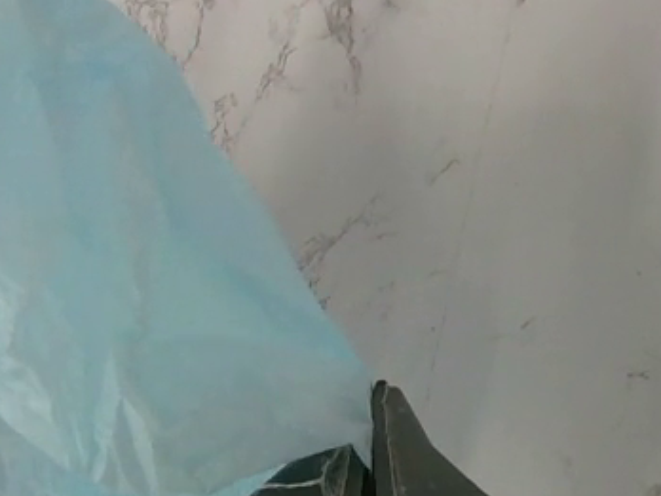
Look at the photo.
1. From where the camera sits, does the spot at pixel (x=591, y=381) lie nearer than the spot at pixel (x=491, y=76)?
Yes.
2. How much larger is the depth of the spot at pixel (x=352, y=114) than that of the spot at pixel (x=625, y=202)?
0.061 m.
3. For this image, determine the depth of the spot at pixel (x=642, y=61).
0.231 m.
